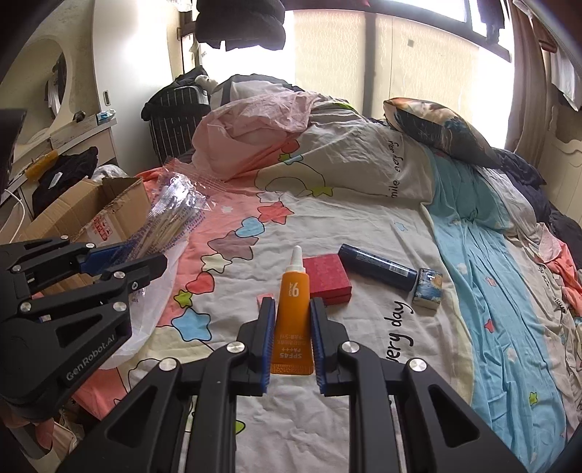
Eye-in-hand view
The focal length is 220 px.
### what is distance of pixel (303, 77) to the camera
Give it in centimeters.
105.9 centimetres

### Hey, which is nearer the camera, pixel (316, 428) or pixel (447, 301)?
Pixel (316, 428)

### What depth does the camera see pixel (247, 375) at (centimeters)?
6.6 centimetres

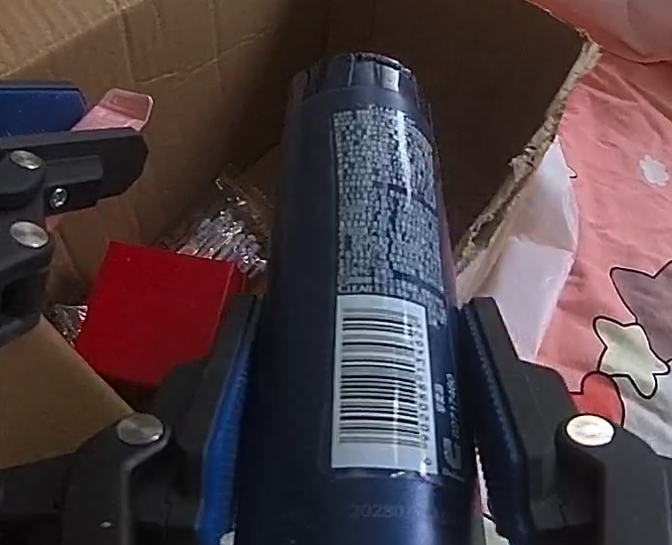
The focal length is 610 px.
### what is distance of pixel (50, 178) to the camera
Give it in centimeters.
11.9 centimetres

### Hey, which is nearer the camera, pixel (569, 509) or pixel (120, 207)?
Pixel (569, 509)

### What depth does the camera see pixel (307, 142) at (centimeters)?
13.3 centimetres

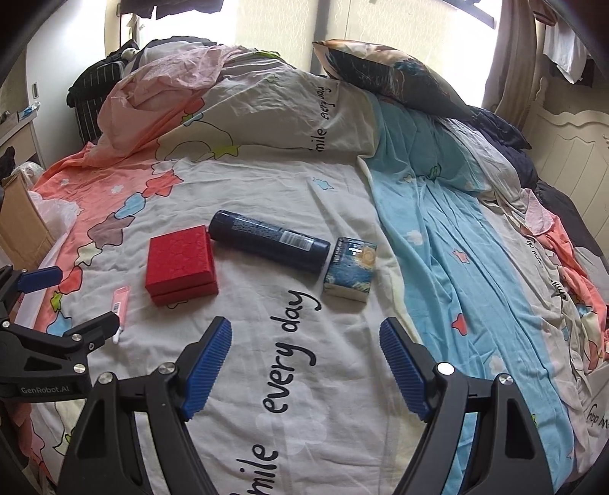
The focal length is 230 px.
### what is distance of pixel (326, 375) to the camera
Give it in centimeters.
17.6 centimetres

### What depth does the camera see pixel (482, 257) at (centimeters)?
29.4 centimetres

